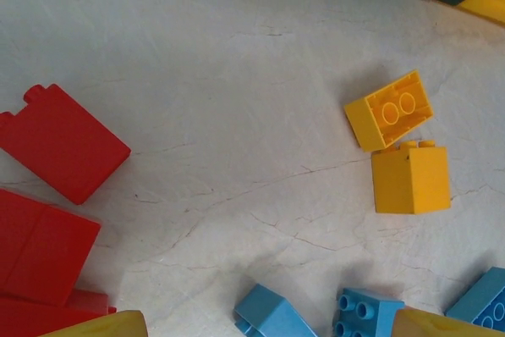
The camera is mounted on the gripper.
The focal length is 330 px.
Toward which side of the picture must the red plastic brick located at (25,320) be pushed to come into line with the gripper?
Right
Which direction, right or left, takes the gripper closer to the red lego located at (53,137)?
Left
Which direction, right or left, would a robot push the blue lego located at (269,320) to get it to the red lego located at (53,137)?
Left
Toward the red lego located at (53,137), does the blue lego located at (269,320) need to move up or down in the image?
Up
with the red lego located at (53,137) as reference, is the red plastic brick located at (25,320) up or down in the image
Down
